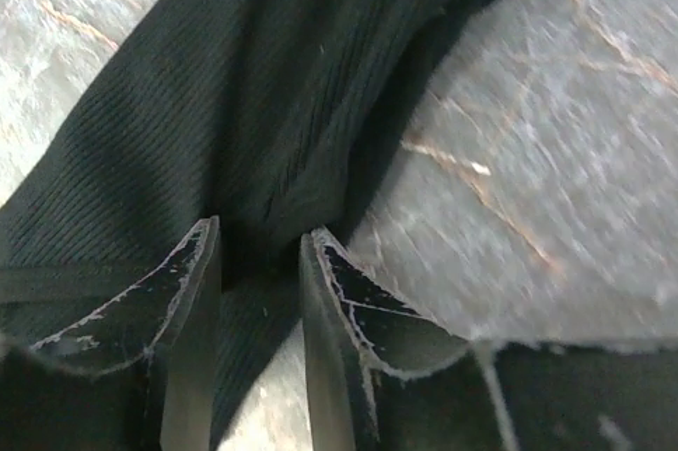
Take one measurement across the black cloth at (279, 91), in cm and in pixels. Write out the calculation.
Real size ≈ 7.7 cm
Edge pixels: (157, 3), (384, 167)
Apparent size = √((384 - 157)² + (167 - 3)²) = 280 px
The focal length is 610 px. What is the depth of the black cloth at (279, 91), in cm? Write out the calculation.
Depth = focal length · real size / apparent size = 610 · 7.7 / 280 = 16.8 cm
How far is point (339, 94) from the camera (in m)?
0.155
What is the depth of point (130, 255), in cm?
16.5
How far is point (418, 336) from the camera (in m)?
0.077
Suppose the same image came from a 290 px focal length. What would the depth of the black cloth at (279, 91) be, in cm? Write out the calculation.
Depth = focal length · real size / apparent size = 290 · 7.7 / 280 = 8.0 cm
